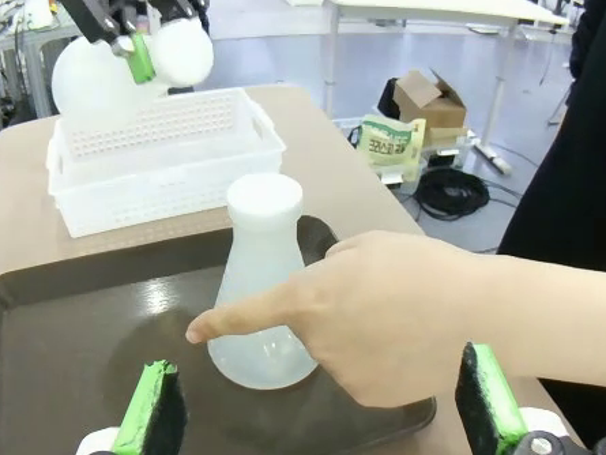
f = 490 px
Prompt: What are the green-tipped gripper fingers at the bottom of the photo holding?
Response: Nothing, they are empty.

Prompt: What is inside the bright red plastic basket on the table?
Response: The basket is white, not red.

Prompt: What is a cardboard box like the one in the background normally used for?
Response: It is normally used for packing, storing or shipping goods.

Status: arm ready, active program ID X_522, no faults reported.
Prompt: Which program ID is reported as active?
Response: The active program ID is X_522.

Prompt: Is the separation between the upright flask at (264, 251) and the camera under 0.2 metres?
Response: no

